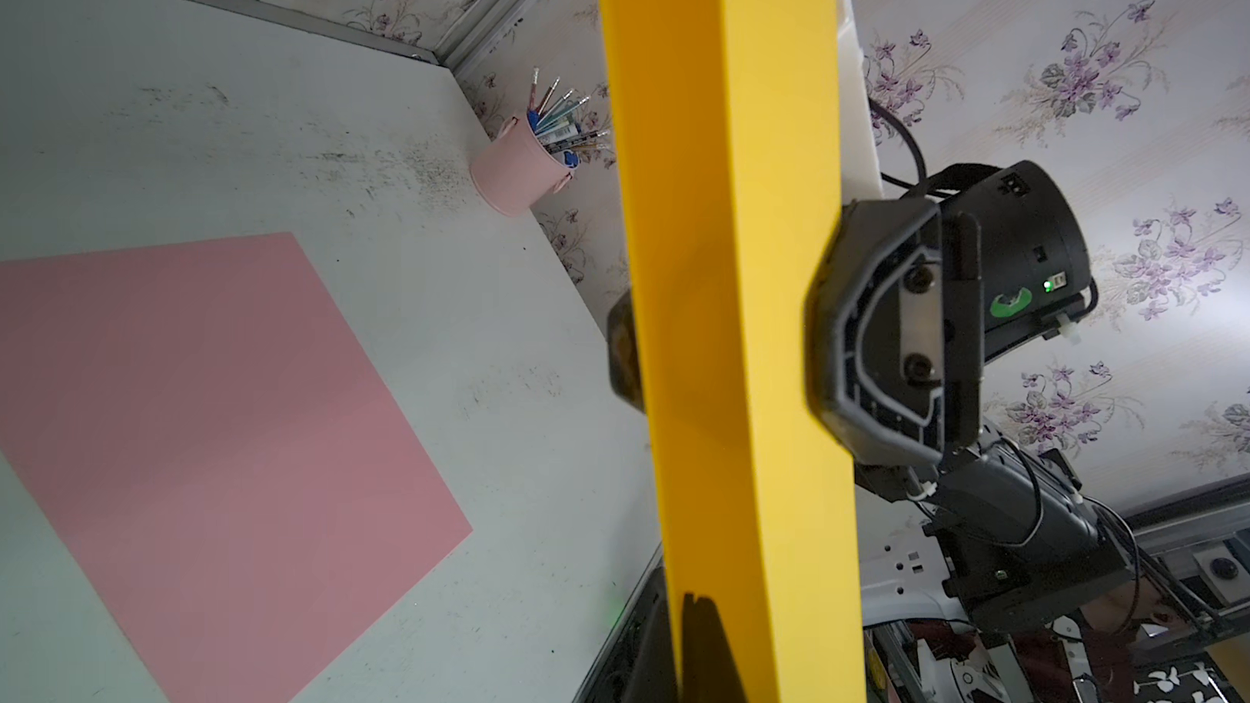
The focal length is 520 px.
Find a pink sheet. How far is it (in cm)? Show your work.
Position in the image: (176, 391)
Edges: (86, 254), (349, 644)
Apparent span = sqrt((349 - 86)^2 + (644 - 254)^2) = 470 px
Real span ≈ 29.7 cm
Distance = focal length * real span / apparent span = 520 * 29.7 / 470 = 32.9 cm
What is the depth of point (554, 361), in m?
0.678
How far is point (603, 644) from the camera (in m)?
0.541
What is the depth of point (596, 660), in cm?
52.5
